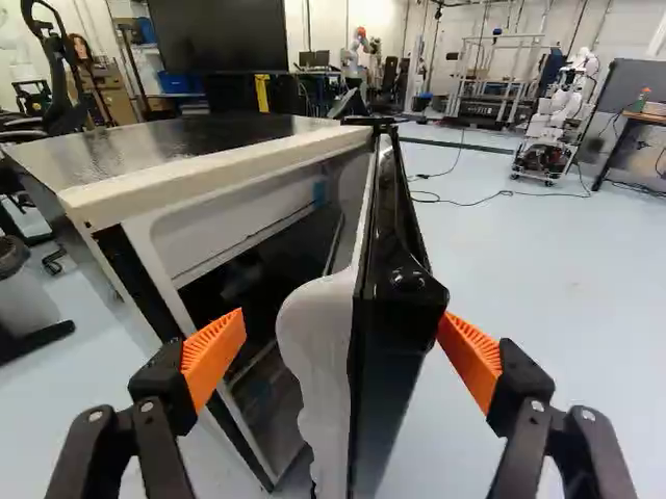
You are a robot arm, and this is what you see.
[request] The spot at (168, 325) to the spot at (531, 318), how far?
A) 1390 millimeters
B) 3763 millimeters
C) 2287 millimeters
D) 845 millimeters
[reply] A
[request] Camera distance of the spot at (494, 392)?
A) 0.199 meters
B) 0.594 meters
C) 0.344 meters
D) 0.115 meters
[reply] D
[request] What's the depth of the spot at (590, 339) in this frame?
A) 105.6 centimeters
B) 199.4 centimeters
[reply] A
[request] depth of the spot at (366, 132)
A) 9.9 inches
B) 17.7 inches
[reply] B
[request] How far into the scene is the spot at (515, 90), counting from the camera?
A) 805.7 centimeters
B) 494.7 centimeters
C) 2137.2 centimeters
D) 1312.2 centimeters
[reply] B
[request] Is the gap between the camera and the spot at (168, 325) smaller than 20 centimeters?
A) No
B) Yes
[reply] A
